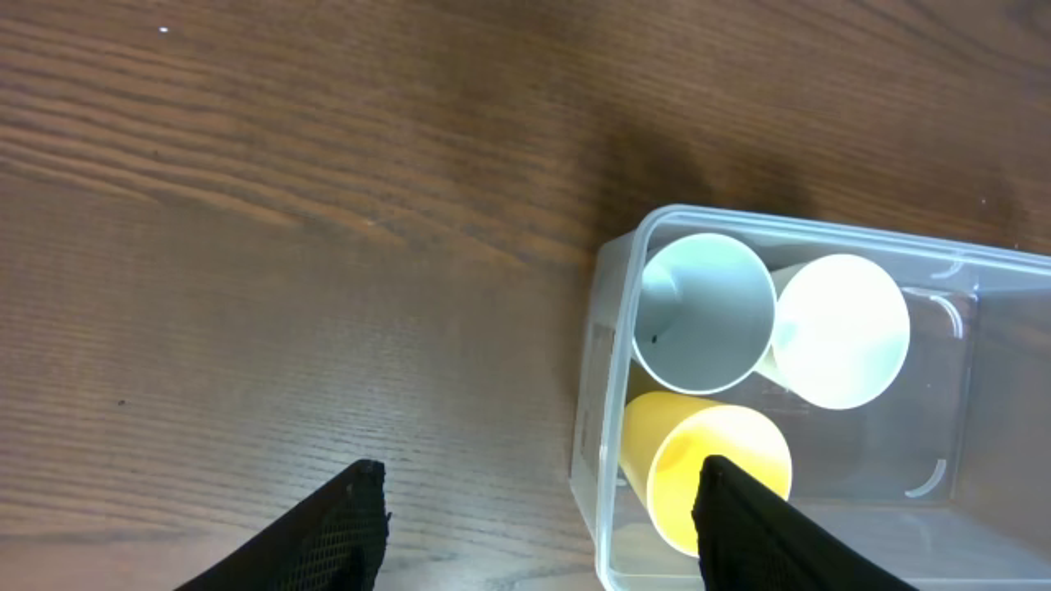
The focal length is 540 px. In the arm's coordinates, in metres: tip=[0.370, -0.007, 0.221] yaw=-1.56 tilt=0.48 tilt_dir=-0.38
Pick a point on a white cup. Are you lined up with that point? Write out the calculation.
White cup: pixel (706, 297)
Spot straight below the gripper: (453, 344)
Error right in the image ~ 0.143 m
Error up in the image ~ 0.030 m
Image right, in the arm's axes = (cos(yaw), sin(yaw)) = (cos(-1.56), sin(-1.56)) = (0.011, -1.000)
Image up, in the arm's axes = (-sin(yaw), cos(yaw)) = (1.000, 0.011)
Move = error right * image right + error up * image up = 0.143 * (0.011, -1.000) + 0.030 * (1.000, 0.011) = (0.032, -0.143) m
New position = tip + move = (0.370, -0.007) + (0.032, -0.143) = (0.402, -0.150) m
Distance to move = sqrt(0.032**2 + (-0.143)**2) = 0.147 m
Lined up (within 0.02 m)? 0.147 >= 0.02, so no
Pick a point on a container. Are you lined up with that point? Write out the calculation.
Container: pixel (922, 478)
Spot straight below the gripper: (453, 344)
Error right in the image ~ 0.342 m
Error up in the image ~ -0.103 m
Image right, in the arm's axes = (cos(yaw), sin(yaw)) = (cos(-1.56), sin(-1.56)) = (0.011, -1.000)
Image up, in the arm's axes = (-sin(yaw), cos(yaw)) = (1.000, 0.011)
Move = error right * image right + error up * image up = 0.342 * (0.011, -1.000) + (-0.103) * (1.000, 0.011) = (-0.099, -0.343) m
New position = tip + move = (0.370, -0.007) + (-0.099, -0.343) = (0.271, -0.350) m
Distance to move = sqrt((-0.099)**2 + (-0.343)**2) = 0.357 m
Lined up (within 0.02 m)? 0.357 >= 0.02, so no
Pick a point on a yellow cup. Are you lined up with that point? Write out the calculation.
Yellow cup: pixel (683, 429)
Spot straight below the gripper: (453, 344)
Error right in the image ~ 0.110 m
Error up in the image ~ -0.034 m
Image right, in the arm's axes = (cos(yaw), sin(yaw)) = (cos(-1.56), sin(-1.56)) = (0.011, -1.000)
Image up, in the arm's axes = (-sin(yaw), cos(yaw)) = (1.000, 0.011)
Move = error right * image right + error up * image up = 0.110 * (0.011, -1.000) + (-0.034) * (1.000, 0.011) = (-0.033, -0.110) m
New position = tip + move = (0.370, -0.007) + (-0.033, -0.110) = (0.337, -0.117) m
Distance to move = sqrt((-0.033)**2 + (-0.110)**2) = 0.115 m
Lined up (within 0.02 m)? 0.115 >= 0.02, so no
